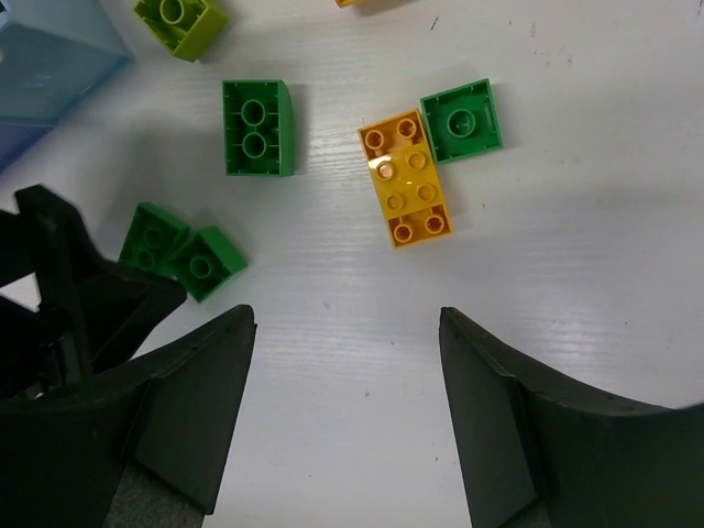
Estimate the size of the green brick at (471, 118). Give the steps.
True size ≈ 3.2 cm
Endpoints: (427, 130), (495, 113)
Apparent size = √((495 − 427)² + (130 − 113)²) = 70 px
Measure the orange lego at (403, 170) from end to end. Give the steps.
True size ≈ 6.2 cm
Endpoints: (388, 120), (424, 240)
Apparent size = √((424 − 388)² + (240 − 120)²) = 125 px
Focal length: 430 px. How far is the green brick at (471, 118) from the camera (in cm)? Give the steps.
Depth = focal length × true size / apparent size = 430 × 3.2 / 70 = 19.7 cm
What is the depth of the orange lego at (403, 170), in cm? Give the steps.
Depth = focal length × true size / apparent size = 430 × 6.2 / 125 = 21.3 cm
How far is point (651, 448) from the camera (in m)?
0.045
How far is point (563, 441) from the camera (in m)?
0.057
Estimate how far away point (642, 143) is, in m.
0.205
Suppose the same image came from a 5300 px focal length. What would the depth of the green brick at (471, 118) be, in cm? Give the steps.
Depth = focal length × true size / apparent size = 5300 × 3.2 / 70 = 242.3 cm
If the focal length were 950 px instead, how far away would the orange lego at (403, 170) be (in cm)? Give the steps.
Depth = focal length × true size / apparent size = 950 × 6.2 / 125 = 47.1 cm
